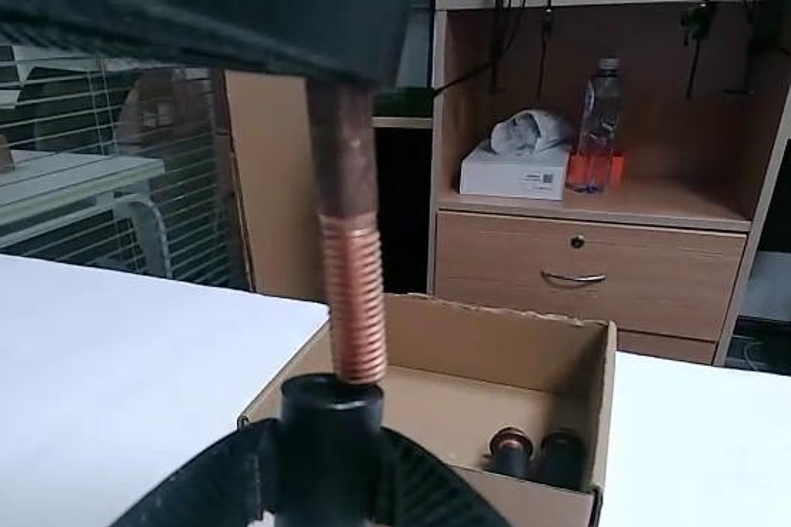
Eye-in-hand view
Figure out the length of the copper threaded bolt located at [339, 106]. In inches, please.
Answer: Around 2.1 inches
